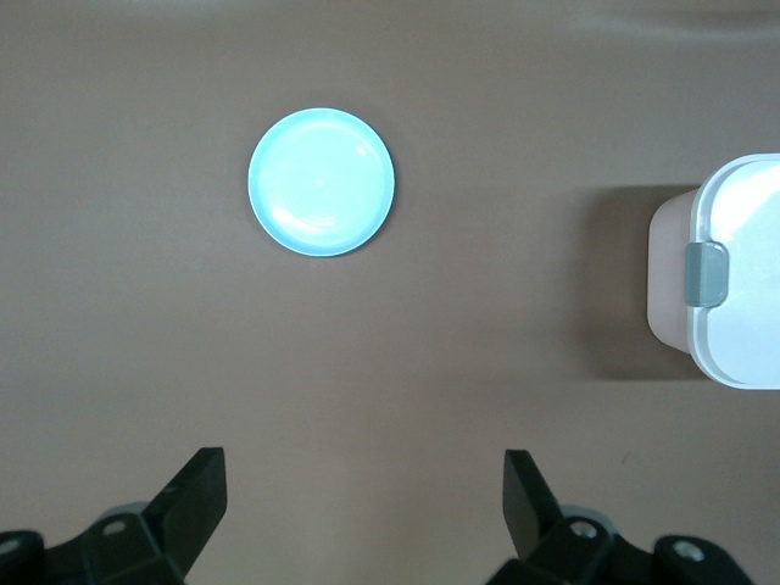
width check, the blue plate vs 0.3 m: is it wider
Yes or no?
No
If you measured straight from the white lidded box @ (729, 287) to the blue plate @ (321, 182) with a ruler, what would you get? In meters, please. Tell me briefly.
Straight line: 0.47 m.
